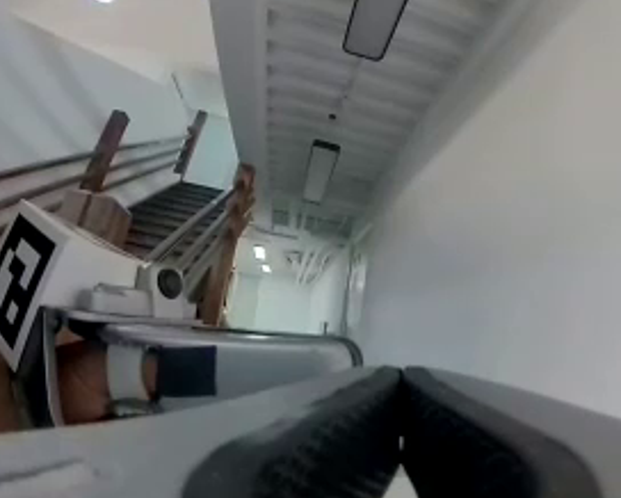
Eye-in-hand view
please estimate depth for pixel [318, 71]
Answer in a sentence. It's about 6.9 ft away.
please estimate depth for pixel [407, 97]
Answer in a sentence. It's about 7.0 ft away.
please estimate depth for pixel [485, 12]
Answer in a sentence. It's about 4.3 ft away.
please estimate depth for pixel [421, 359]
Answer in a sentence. It's about 5.4 ft away.
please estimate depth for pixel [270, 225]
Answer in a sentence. It's about 16.4 ft away.
